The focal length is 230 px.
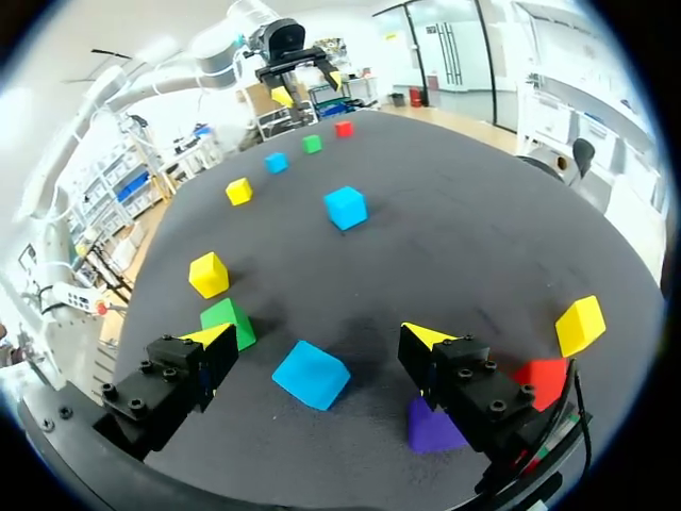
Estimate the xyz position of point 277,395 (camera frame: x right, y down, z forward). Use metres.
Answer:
(-0.032, 0.100, 0.125)

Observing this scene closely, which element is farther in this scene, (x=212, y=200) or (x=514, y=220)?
(x=212, y=200)

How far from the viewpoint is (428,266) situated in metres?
0.171

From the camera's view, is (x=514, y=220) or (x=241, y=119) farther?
(x=241, y=119)

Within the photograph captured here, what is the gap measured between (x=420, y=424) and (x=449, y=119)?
3.825 metres

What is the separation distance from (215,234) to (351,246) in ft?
0.669

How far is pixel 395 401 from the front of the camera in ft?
0.346

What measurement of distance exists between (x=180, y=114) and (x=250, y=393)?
4.507m

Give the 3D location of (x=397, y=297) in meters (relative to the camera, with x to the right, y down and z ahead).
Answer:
(0.054, 0.037, 0.159)

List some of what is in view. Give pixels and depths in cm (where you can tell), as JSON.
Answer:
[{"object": "purple cube", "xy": [431, 427]}, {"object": "blue cube", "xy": [311, 373], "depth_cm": 10.5}, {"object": "red cube", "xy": [543, 381]}, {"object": "yellow cube", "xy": [580, 325]}]

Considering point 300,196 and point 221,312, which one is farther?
point 300,196

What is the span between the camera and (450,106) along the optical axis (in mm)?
3010

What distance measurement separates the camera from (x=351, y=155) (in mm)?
371

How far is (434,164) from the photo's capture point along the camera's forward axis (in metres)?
0.288

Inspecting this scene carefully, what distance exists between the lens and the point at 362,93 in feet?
12.121

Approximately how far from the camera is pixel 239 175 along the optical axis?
0.461 metres

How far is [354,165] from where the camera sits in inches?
13.30

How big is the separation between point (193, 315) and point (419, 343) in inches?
8.34
